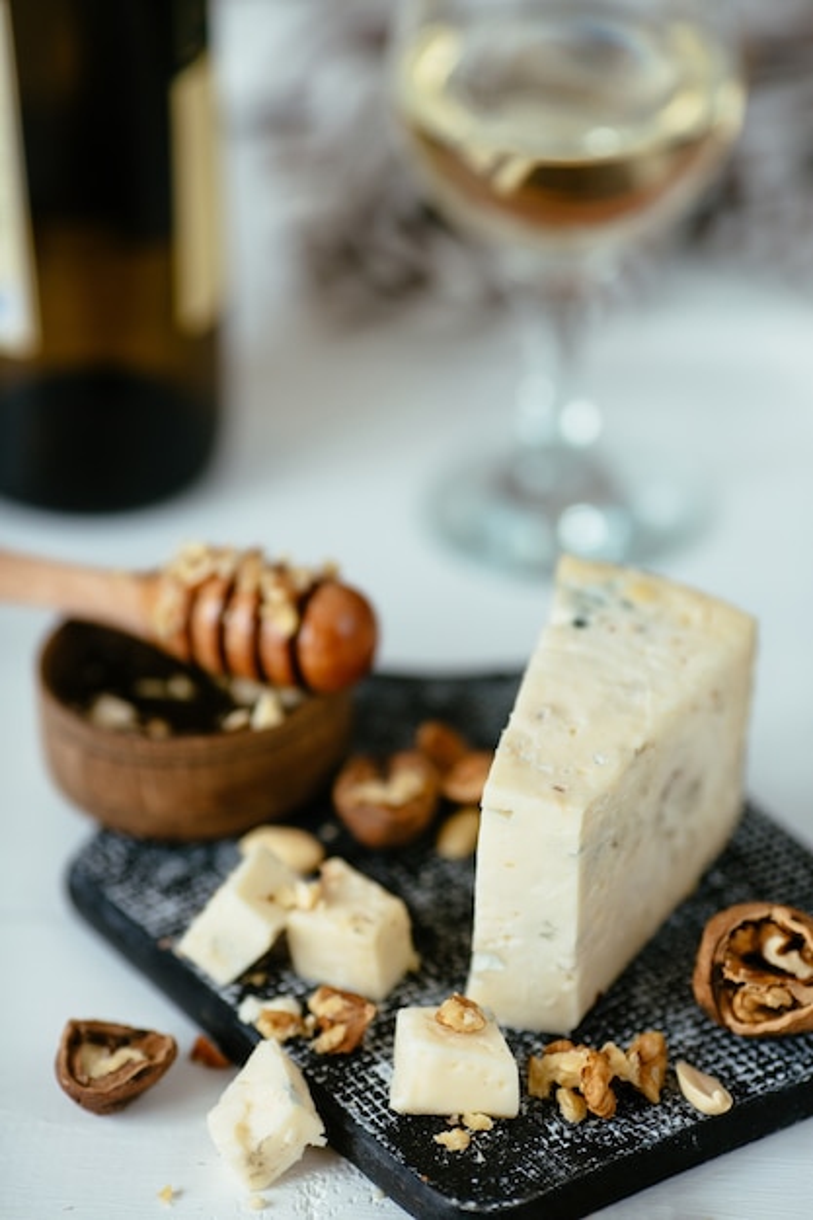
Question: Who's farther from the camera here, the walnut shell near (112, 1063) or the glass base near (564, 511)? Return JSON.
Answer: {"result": "glass base"}

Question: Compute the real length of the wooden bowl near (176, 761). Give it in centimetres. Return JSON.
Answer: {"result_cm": 7.7}

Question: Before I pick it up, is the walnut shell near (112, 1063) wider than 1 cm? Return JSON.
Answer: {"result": true}

